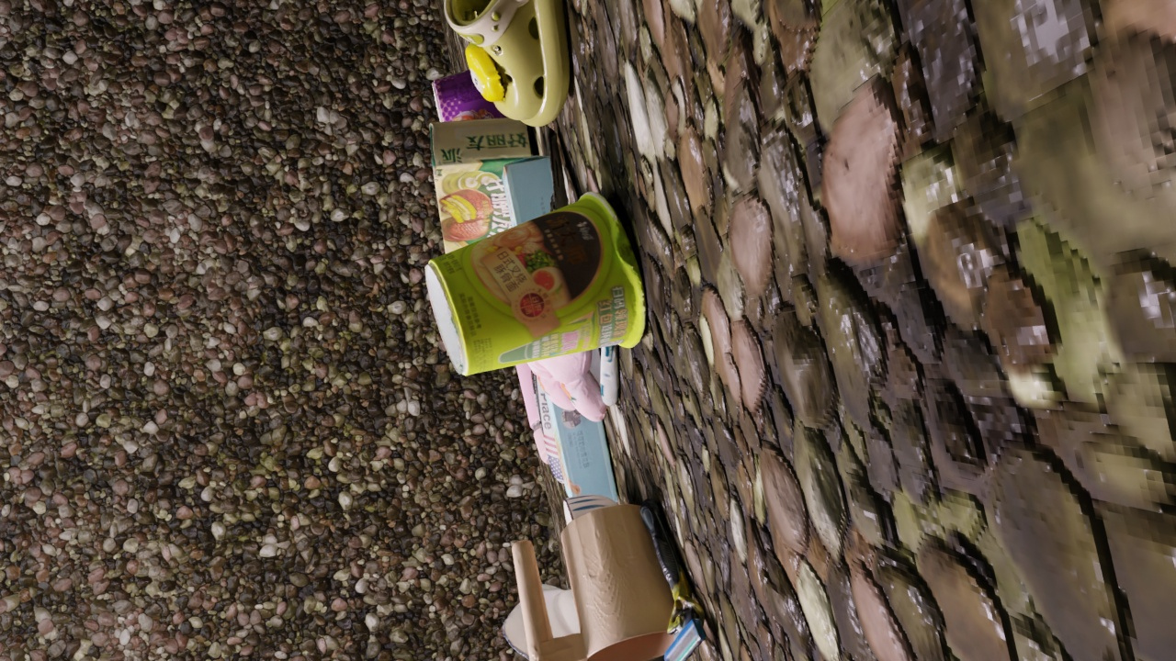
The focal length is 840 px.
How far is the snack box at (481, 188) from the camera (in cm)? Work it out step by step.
Endpoints: (447, 121), (447, 253)
Real size ≈ 16.3 cm
Apparent size = 253 − 121 = 132 px
Depth = focal length × real size / apparent size = 840 × 16.3 / 132 = 103.7 cm
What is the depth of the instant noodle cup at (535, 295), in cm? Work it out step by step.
Endpoints: (439, 332), (635, 258)
Real size ≈ 14.1 cm
Apparent size = √((635 − 439)² + (332 − 258)²) = 210 px
Depth = focal length × real size / apparent size = 840 × 14.1 / 210 = 56.4 cm
